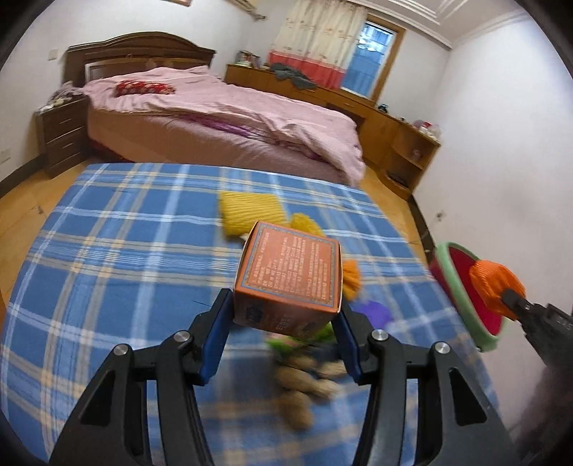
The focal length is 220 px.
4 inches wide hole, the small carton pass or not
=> Yes
